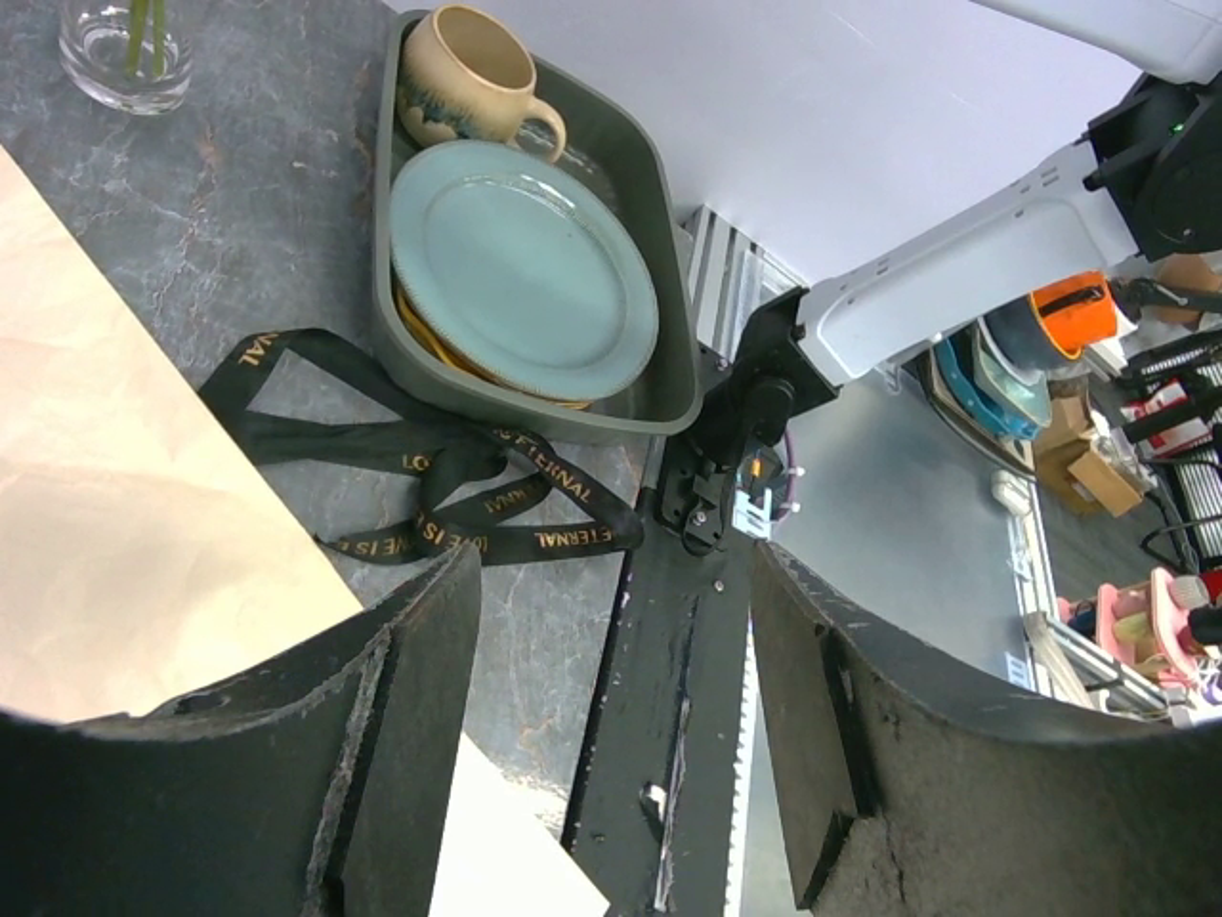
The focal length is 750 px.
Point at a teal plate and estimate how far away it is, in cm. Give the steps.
Position in the image: (516, 268)
Edges: (400, 172), (644, 368)
Span in the image = √((644 - 400)² + (368 - 172)²) = 313 px
Physical span ≈ 21.9 cm
Distance from the camera = focal length × physical span / span in the image = 750 × 21.9 / 313 = 52.5 cm
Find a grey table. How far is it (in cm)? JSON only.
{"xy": [230, 230], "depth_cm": 47.0}
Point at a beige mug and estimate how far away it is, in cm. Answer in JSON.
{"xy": [464, 73], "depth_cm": 52.9}
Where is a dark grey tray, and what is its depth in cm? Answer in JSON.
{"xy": [665, 325], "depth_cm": 61.2}
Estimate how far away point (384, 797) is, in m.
0.088
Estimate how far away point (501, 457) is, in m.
0.504
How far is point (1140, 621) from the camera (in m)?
2.292
